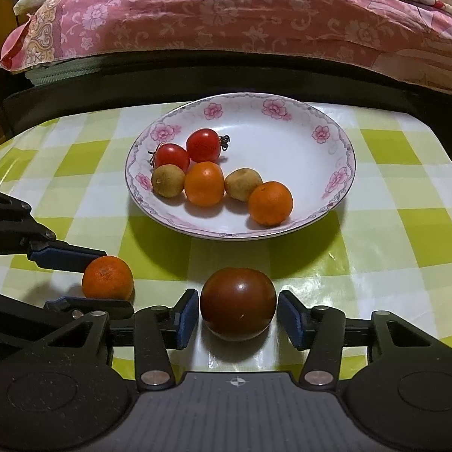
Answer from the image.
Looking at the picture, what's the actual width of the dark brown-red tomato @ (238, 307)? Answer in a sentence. The breadth of the dark brown-red tomato @ (238, 307) is about 3.6 cm.
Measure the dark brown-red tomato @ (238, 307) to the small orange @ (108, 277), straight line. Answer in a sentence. The direct distance between the dark brown-red tomato @ (238, 307) and the small orange @ (108, 277) works out to 8.5 cm.
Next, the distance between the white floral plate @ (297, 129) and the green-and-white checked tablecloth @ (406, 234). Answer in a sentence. Between the white floral plate @ (297, 129) and the green-and-white checked tablecloth @ (406, 234), the distance is 13.9 cm.
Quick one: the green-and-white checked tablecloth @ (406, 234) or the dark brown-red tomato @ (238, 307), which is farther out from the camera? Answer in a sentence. Of the two, the dark brown-red tomato @ (238, 307) and the green-and-white checked tablecloth @ (406, 234), the farther is the green-and-white checked tablecloth.
